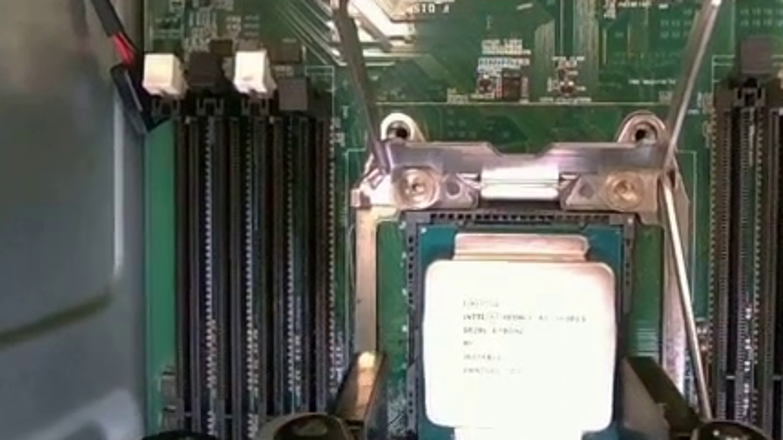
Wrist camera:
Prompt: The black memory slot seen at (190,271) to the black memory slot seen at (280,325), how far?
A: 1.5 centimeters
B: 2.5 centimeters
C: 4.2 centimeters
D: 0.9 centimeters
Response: B: 2.5 centimeters

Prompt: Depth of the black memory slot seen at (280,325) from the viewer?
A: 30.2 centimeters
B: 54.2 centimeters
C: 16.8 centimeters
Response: C: 16.8 centimeters

